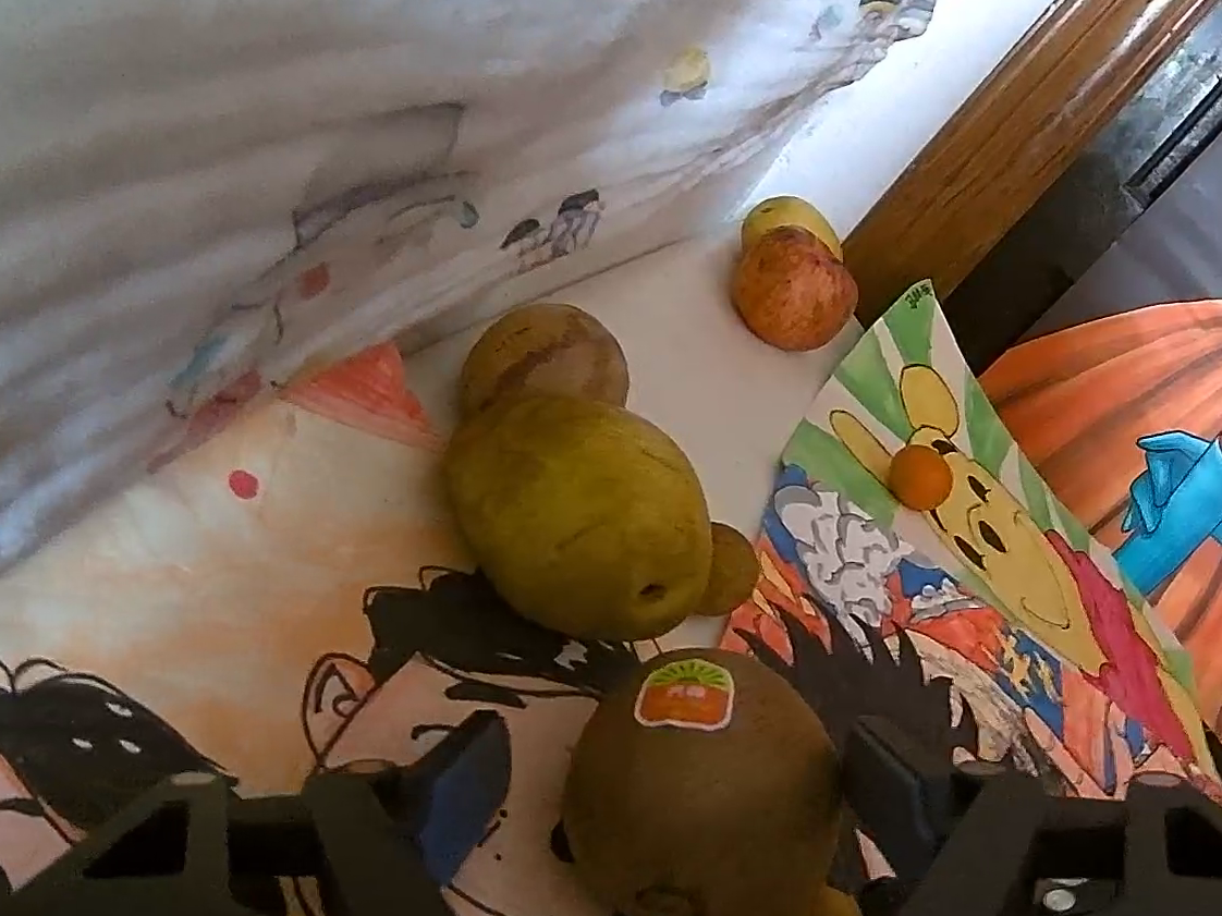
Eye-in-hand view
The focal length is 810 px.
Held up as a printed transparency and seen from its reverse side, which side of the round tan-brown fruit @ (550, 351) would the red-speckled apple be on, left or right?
Left
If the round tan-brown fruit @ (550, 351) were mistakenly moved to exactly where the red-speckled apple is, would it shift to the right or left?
Right
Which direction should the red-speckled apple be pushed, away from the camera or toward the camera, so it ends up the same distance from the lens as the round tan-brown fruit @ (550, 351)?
Toward the camera
